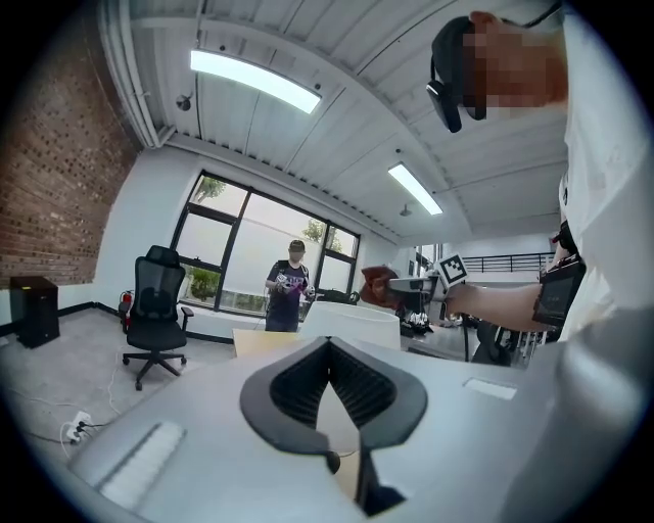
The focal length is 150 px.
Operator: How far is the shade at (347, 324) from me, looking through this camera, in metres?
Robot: 0.19m
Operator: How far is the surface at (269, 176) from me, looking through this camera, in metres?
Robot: 2.28m
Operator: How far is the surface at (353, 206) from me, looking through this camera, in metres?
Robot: 3.18m
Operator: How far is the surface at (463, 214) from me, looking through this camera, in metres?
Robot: 2.12m
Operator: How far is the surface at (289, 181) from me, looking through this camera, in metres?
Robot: 2.47m
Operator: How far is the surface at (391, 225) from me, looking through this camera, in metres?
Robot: 3.58m
